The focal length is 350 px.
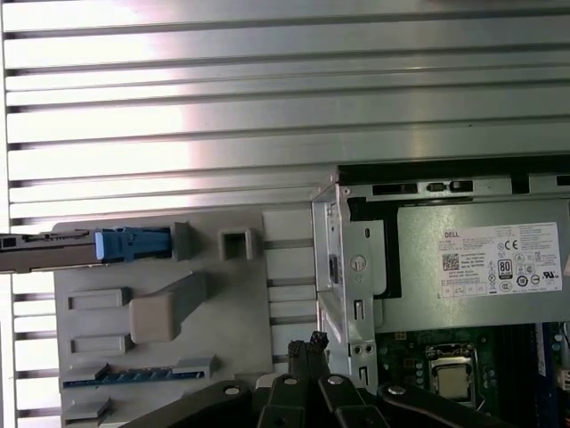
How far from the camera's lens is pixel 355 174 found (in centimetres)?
20.3

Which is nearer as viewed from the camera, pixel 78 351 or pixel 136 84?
pixel 78 351

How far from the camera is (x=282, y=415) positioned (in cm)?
8.7

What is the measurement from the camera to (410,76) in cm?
37.9

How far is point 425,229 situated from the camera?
0.705 feet

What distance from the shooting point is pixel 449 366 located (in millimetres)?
347

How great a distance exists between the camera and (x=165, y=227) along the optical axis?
328 mm

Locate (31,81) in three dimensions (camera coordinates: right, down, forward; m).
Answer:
(-0.272, -0.146, 0.373)

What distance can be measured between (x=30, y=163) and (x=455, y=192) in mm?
408

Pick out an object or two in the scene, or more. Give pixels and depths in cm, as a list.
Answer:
- disk (81, 249): 21.5 cm

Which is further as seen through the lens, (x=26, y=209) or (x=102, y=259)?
(x=26, y=209)

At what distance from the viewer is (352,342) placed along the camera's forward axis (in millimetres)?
200

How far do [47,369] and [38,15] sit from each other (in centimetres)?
37.5

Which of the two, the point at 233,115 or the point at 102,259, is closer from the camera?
the point at 102,259

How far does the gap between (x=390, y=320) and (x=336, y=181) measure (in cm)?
9.1

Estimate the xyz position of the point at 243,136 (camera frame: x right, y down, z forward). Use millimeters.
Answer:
(-44, -86, 375)

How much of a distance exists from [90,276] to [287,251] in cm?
20.4

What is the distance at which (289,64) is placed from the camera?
377mm
